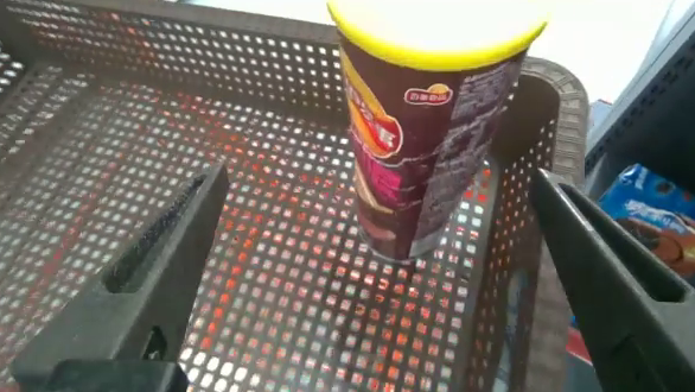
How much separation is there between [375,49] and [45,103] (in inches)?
17.10

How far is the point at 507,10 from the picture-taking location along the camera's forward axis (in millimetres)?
105

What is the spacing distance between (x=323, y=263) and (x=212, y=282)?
0.088 meters

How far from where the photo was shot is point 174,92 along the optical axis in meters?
0.394

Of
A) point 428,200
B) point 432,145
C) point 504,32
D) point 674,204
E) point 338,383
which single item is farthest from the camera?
point 674,204

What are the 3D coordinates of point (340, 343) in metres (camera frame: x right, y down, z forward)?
(-0.005, 0.106, 0.275)

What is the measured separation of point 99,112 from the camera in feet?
1.275

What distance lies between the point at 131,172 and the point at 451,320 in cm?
30.4

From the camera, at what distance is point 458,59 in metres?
0.103

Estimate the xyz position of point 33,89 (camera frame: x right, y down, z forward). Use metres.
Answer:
(-0.331, -0.112, 0.405)

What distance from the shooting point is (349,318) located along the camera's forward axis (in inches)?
11.13

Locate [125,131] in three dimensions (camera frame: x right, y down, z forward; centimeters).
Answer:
(-21.7, -6.3, 37.6)

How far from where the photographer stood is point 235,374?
0.270 meters

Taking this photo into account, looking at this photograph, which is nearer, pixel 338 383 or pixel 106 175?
pixel 338 383

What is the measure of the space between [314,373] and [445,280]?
0.378ft

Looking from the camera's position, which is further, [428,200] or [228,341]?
[228,341]

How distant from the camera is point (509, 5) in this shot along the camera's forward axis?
4.17 inches

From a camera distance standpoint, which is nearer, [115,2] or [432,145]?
[432,145]

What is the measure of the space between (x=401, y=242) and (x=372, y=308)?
0.069 meters

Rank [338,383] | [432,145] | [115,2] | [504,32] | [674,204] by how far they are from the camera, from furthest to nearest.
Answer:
[674,204], [115,2], [338,383], [432,145], [504,32]

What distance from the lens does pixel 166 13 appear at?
1.093 ft

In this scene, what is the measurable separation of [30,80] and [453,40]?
483 mm

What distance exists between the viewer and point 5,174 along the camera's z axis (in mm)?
364
